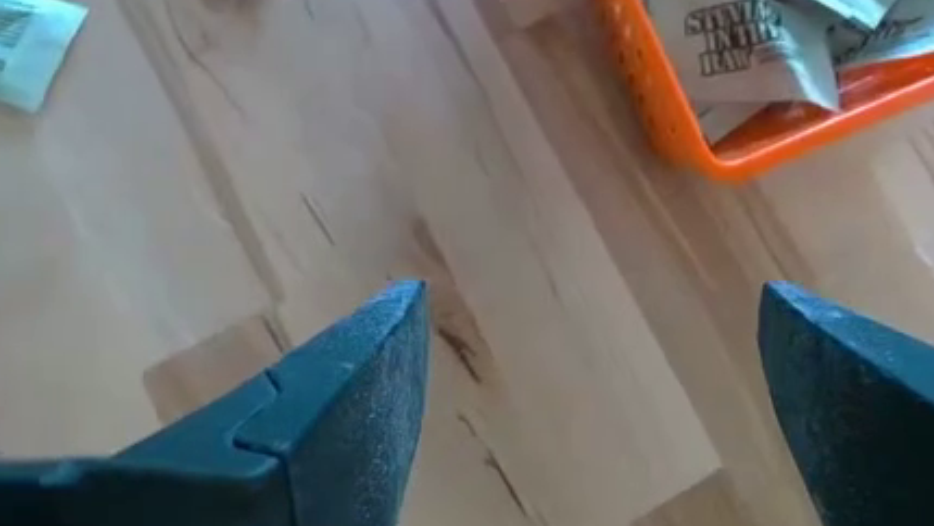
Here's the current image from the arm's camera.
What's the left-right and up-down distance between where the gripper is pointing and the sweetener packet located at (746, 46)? right: 5 cm, then up: 2 cm
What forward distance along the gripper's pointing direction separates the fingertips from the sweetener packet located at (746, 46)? about 10 cm
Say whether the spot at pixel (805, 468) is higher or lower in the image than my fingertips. lower
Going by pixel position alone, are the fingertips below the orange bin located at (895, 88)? yes
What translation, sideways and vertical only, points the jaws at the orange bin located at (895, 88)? right: 8 cm, then up: 2 cm
